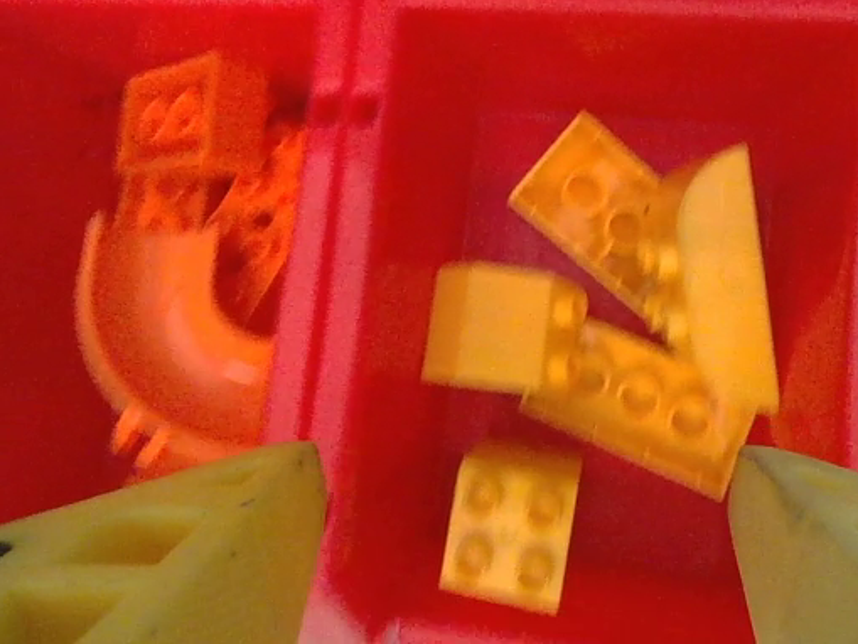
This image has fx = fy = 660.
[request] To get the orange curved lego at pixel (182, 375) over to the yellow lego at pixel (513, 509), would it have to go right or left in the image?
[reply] right
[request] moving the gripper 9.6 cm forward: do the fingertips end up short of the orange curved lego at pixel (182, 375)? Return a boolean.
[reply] False
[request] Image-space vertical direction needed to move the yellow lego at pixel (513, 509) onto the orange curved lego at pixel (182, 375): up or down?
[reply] up
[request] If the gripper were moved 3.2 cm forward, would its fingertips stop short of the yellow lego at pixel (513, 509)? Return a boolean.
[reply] True
